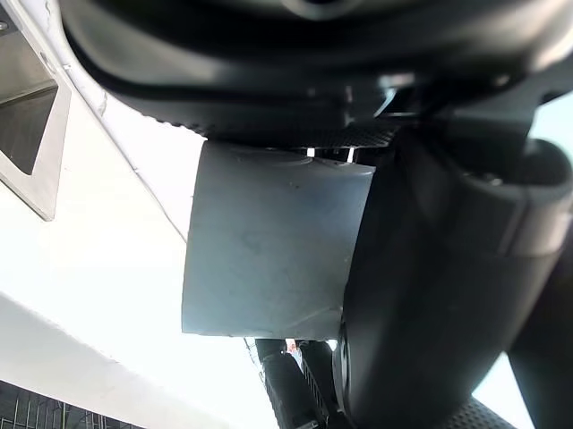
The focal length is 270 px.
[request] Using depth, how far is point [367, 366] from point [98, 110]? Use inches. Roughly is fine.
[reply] 27 inches
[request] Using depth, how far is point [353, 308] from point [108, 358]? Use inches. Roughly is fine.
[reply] 9 inches
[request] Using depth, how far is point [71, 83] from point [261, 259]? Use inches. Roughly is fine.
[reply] 25 inches
